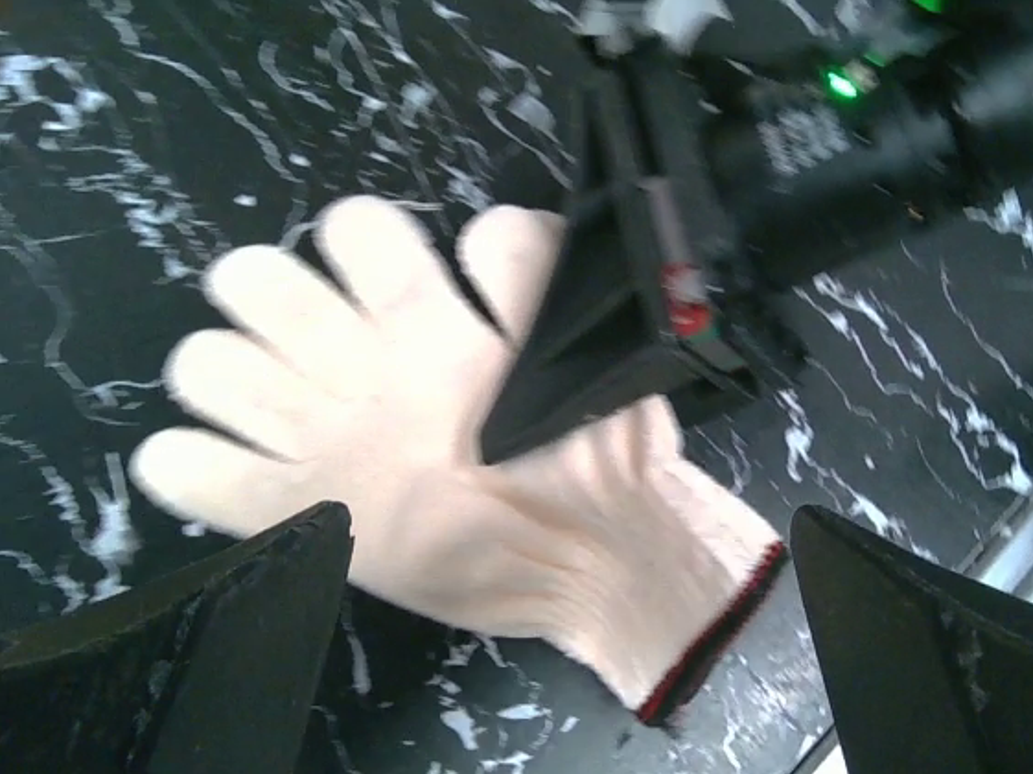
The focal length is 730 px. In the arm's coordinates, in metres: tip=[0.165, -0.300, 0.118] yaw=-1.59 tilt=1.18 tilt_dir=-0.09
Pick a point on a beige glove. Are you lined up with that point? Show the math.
Beige glove: pixel (597, 544)
Going straight down, the gripper lands at: (523, 572)
Error right in the image ~ 0.023 m
Error up in the image ~ 0.008 m
Image right, in the arm's axes = (cos(yaw), sin(yaw)) = (cos(-1.59), sin(-1.59)) = (-0.019, -1.000)
Image up, in the arm's axes = (-sin(yaw), cos(yaw)) = (1.000, -0.019)
Move = error right * image right + error up * image up = 0.023 * (-0.019, -1.000) + 0.008 * (1.000, -0.019) = (0.008, -0.023) m
New position = tip + move = (0.165, -0.300) + (0.008, -0.023) = (0.173, -0.323) m
Length of the move = sqrt(0.008**2 + (-0.023)**2) = 0.024 m
Lined up (within 0.02 m)? 0.024 >= 0.02, so no
